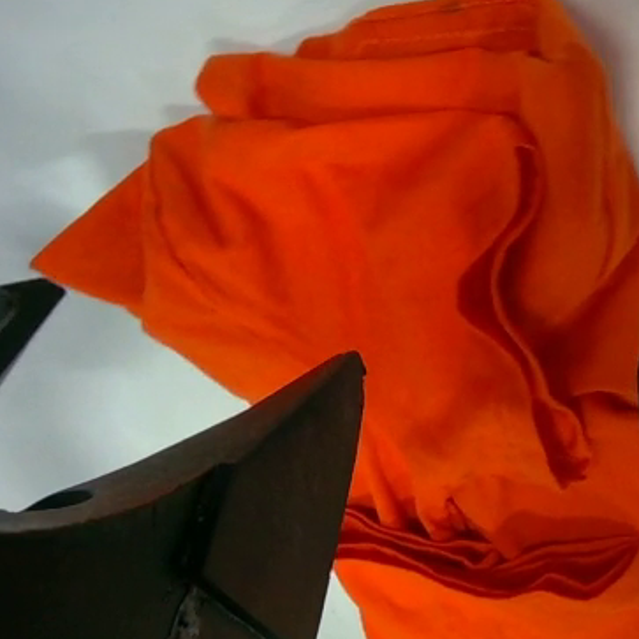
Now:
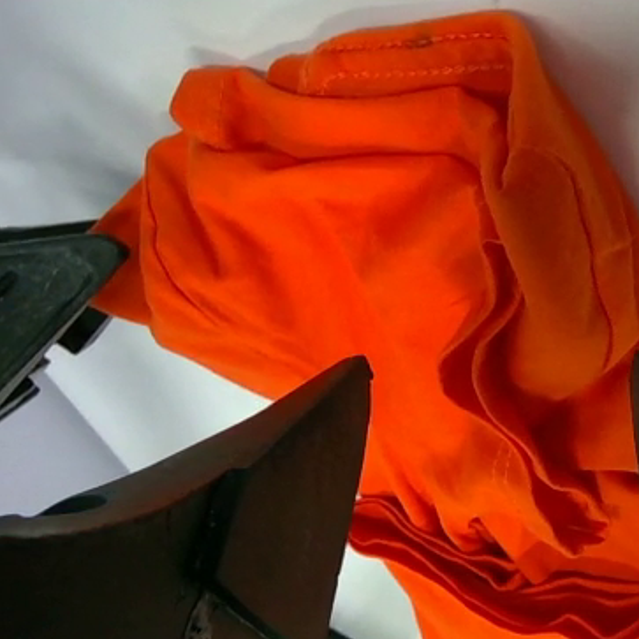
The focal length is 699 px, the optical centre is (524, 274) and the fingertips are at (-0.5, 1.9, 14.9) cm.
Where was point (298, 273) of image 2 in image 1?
[297, 244]
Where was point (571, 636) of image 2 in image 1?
[552, 590]
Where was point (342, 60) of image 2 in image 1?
[376, 28]
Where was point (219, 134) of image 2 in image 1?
[240, 106]
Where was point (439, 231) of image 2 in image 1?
[450, 184]
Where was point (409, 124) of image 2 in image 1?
[431, 81]
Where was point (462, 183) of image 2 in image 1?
[479, 128]
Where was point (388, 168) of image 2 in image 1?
[407, 123]
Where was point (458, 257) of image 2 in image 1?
[468, 202]
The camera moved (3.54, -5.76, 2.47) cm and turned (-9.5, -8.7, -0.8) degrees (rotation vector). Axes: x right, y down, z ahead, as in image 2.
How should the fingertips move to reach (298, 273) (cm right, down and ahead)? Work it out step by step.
In image 1: (297, 244)
Lens distortion: small
Corrected for the turn = (297, 244) rotated by (9.5, 8.7, 0.8) degrees = (408, 127)
Disparity in y = 127 - 273 = -146 px
Pixels from centre = 127 - 274 = -147 px
Depth = (focal length * move down - pixels from centre * move ahead) / disparity = (699 * (-5.76) - (-147) * 2.47) / (-146) = (-4026.24 - (-363.09)) / (-146) = -3663.15 / (-146) = 25.1 cm
Right of the camera = (x - centre x) * depth / focal length = (298 - 524) * 25.1 / 699 = -8.1 cm
Down from the camera = (y - centre y) * depth / focal length = (273 - 274) * 25.1 / 699 = 0.0 cm
Offset = (right, down, depth) - fingertips = (-8.1, 0.0, 25.1) - (-0.5, 1.9, 14.9) = (-7.6, -1.9, 10.2) cm
Between the fingers? no
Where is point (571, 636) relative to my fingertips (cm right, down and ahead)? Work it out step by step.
In image 1: (552, 590)
Lens distortion: small
Corrected for the turn = (552, 590) rotated by (9.5, 8.7, 0.8) degrees = (652, 464)
Disparity in y = 464 - 636 = -172 px
Pixels from centre = 464 - 274 = 190 px
Depth = (focal length * move down - pixels from centre * move ahead) / disparity = (699 * (-5.76) - 190 * 2.47) / (-172) = (-4026.24 - 469.3) / (-172) = -4495.54 / (-172) = 26.1 cm
Right of the camera = (x - centre x) * depth / focal length = (571 - 524) * 26.1 / 699 = 1.8 cm
Down from the camera = (y - centre y) * depth / focal length = (636 - 274) * 26.1 / 699 = 13.5 cm
Offset = (right, down, depth) - fingertips = (1.8, 13.5, 26.1) - (-0.5, 1.9, 14.9) = (2.3, 11.6, 11.2) cm
Between the fingers? no
